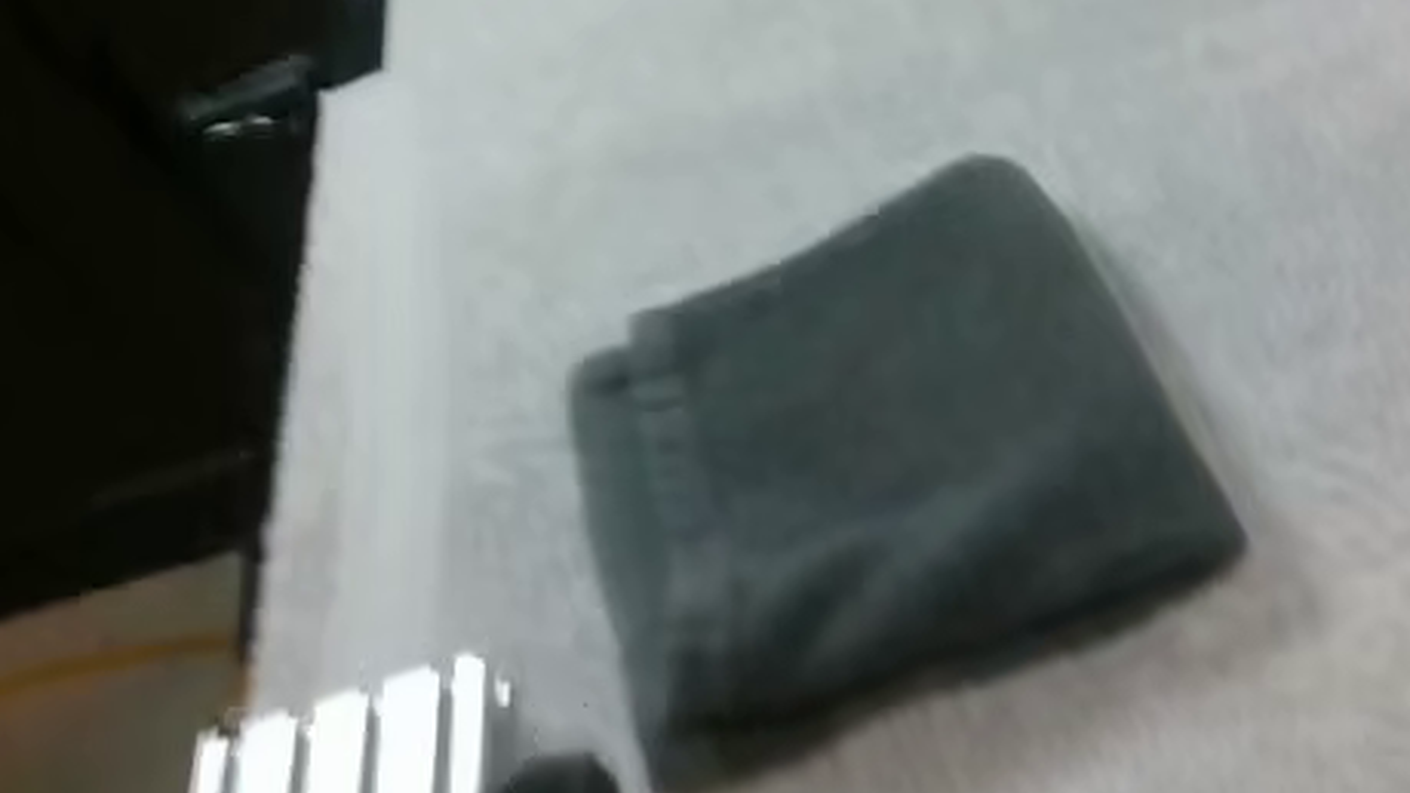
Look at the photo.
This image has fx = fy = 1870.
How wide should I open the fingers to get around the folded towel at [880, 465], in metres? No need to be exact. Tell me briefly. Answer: Measured across, the folded towel at [880, 465] comes to 0.14 metres.
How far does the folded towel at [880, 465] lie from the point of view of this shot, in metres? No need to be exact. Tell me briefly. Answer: Along the camera's viewing axis, the folded towel at [880, 465] is 0.44 metres out.
